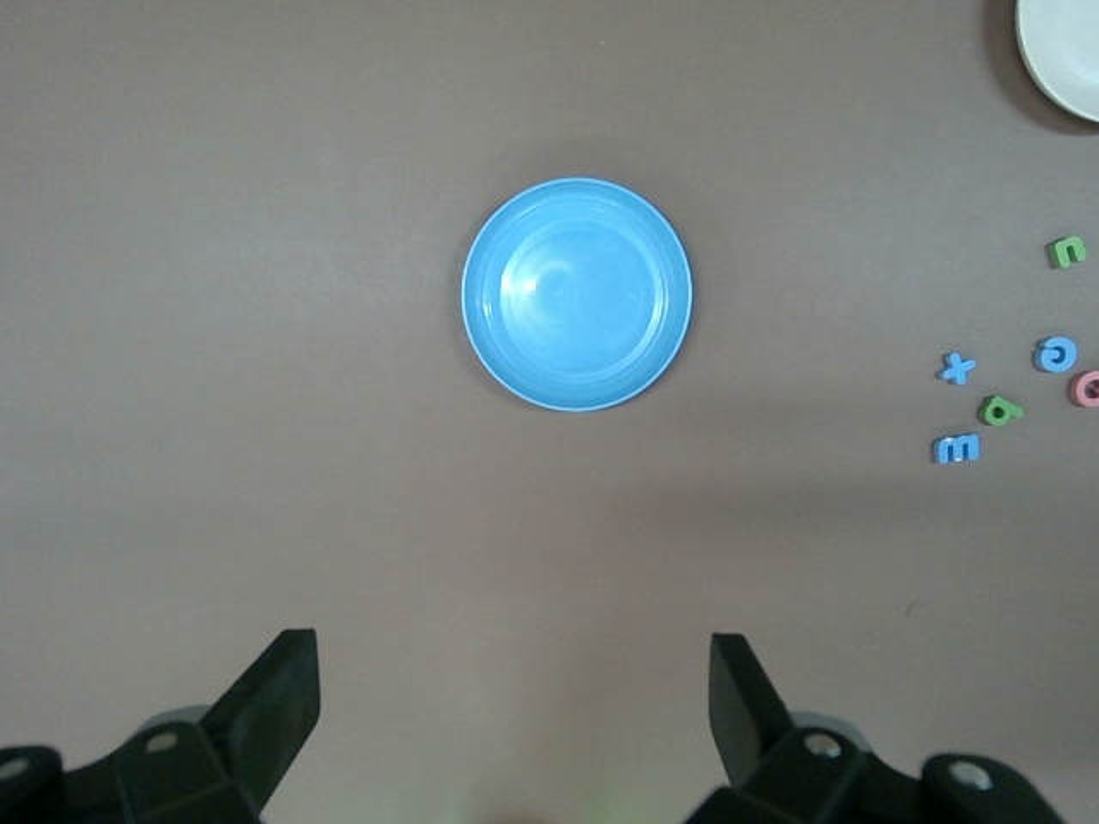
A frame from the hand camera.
The estimated width of the blue plate @ (x=577, y=292) is 0.201 metres.
The 3D distance between the blue plate @ (x=577, y=292) and the cream-beige plate @ (x=1065, y=52) comes to 0.458 metres.
